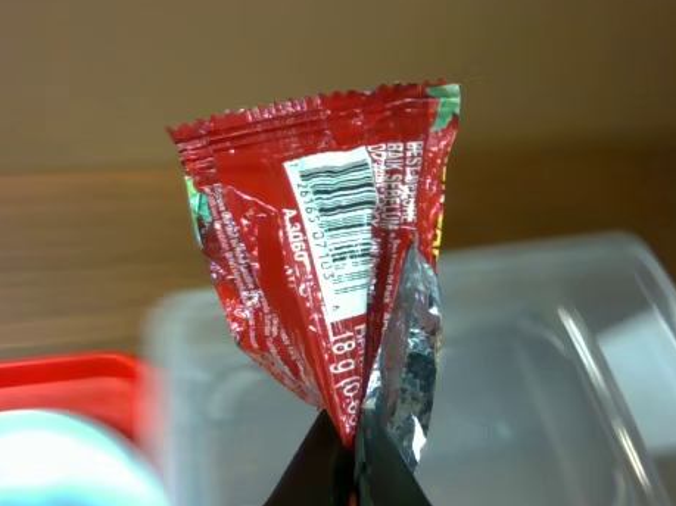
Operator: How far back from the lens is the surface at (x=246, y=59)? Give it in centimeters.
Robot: Approx. 35.1 cm.
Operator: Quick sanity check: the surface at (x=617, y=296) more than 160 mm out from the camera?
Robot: Yep.
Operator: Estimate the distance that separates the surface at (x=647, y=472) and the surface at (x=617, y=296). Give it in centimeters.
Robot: Approx. 12.8 cm.
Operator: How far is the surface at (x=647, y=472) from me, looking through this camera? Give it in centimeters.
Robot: Approx. 33.5 cm.
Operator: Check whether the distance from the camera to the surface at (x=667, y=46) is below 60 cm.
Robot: Yep.
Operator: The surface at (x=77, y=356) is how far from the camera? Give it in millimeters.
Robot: Approx. 322 mm.
